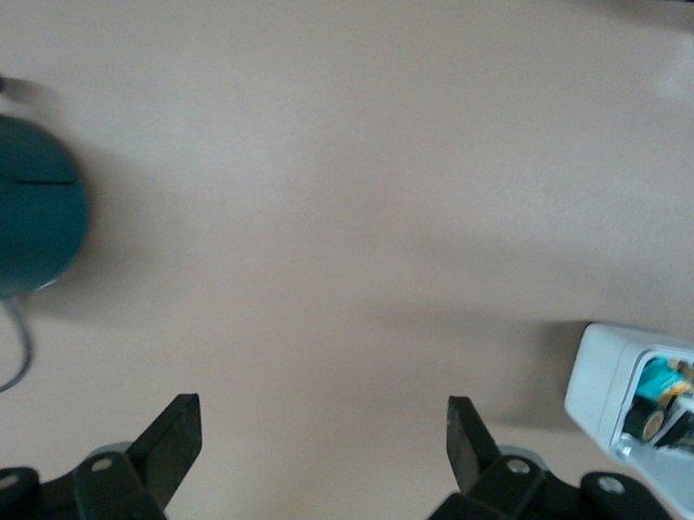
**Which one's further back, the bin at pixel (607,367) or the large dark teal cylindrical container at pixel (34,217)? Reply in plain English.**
The bin is the more distant one.

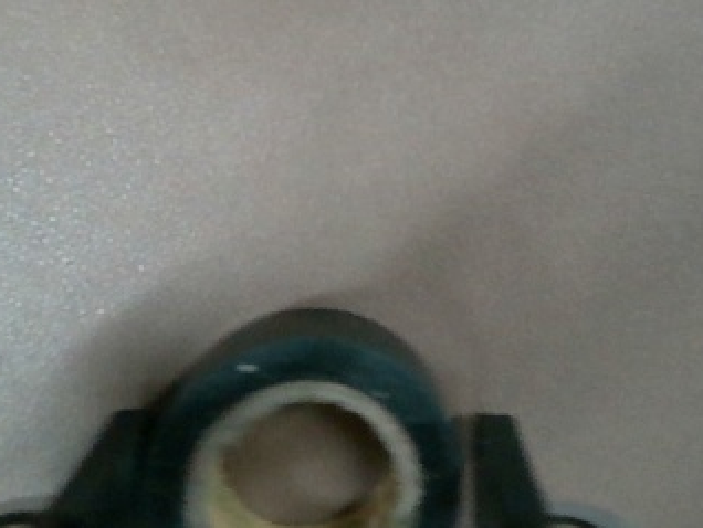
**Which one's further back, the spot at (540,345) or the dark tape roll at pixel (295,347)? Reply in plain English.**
The spot at (540,345) is the more distant one.

